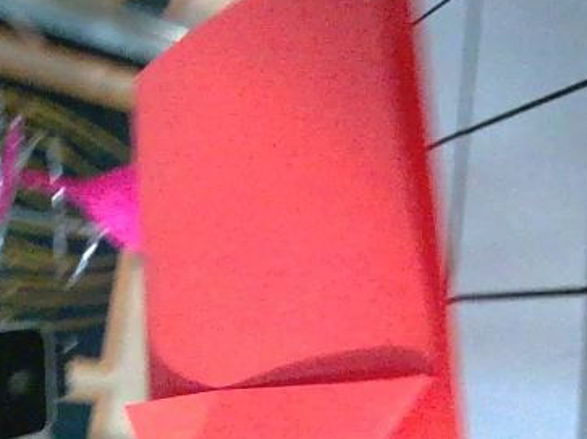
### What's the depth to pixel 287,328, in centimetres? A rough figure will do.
16 cm, roughly.

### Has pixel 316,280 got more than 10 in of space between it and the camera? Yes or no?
no

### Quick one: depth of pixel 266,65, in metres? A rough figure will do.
Somewhere near 0.17 m.

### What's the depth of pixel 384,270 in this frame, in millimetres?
Roughly 144 mm from the viewpoint.

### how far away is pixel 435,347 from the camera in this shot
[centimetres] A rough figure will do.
It's 14 cm away.

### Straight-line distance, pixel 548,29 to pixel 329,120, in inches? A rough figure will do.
About 9 in, straight-line.

